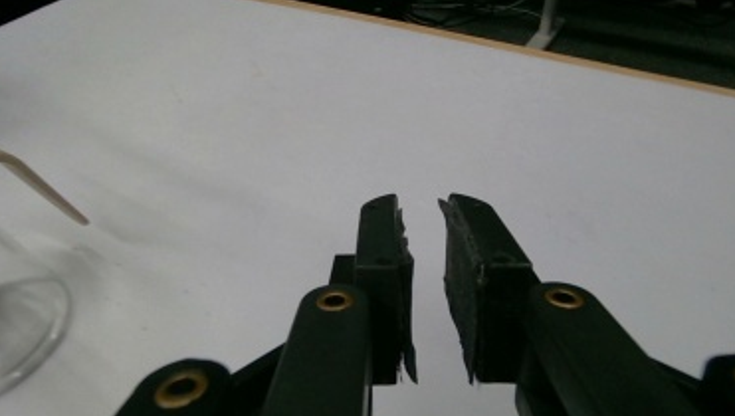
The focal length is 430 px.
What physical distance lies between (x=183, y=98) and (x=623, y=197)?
1.163 feet

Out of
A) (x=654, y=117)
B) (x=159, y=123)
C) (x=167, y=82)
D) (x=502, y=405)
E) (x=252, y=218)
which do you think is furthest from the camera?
(x=167, y=82)

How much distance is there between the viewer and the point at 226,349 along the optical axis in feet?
0.741

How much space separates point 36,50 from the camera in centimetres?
46.1

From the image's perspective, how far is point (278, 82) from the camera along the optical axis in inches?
15.14

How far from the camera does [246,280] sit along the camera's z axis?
0.252 m

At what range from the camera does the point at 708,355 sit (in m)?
0.200

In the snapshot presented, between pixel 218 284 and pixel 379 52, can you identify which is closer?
pixel 218 284

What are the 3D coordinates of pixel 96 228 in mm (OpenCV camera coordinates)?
(-178, 14, 290)

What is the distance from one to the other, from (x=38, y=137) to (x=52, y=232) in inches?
4.73

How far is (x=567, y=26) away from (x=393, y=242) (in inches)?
75.08

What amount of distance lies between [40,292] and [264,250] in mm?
122

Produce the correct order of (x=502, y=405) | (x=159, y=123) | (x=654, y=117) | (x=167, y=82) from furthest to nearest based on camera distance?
(x=167, y=82) > (x=159, y=123) > (x=654, y=117) > (x=502, y=405)

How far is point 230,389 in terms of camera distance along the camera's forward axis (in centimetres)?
6.1

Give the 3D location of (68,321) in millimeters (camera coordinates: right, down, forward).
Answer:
(-165, 63, 245)

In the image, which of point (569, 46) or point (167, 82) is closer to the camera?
point (167, 82)

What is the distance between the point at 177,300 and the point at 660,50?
1.824 meters

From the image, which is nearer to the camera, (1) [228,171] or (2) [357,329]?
(2) [357,329]

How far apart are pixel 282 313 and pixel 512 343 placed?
18.5cm

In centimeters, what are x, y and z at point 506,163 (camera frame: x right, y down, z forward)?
(9.6, -3.1, 29.4)

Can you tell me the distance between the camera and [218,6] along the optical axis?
1.631 feet

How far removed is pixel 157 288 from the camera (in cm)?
25.4

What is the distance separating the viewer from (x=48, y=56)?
451mm
